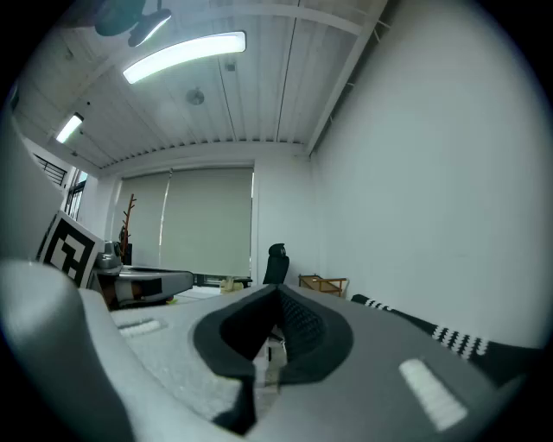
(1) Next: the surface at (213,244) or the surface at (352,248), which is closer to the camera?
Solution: surface at (352,248)
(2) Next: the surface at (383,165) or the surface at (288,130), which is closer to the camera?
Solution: surface at (383,165)
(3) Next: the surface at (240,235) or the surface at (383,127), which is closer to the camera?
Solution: surface at (383,127)
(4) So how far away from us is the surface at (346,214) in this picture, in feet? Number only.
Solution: 4.1
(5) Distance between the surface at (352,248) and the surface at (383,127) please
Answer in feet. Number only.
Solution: 3.5
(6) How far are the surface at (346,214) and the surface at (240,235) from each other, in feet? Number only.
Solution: 4.6
